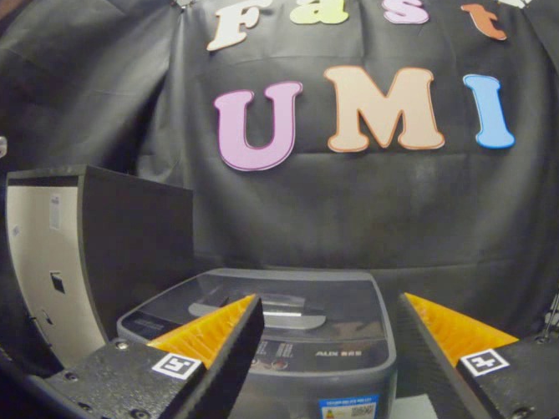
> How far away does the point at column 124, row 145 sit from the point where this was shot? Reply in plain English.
It's roughly 80.5 cm from the lens.
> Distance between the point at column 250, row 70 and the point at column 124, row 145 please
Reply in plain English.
Around 51.3 cm.
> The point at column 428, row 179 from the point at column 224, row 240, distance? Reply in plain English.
I get 61.5 cm.
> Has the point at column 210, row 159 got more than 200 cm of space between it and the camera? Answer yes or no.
no
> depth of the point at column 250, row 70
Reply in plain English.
Its depth is about 79.2 cm.
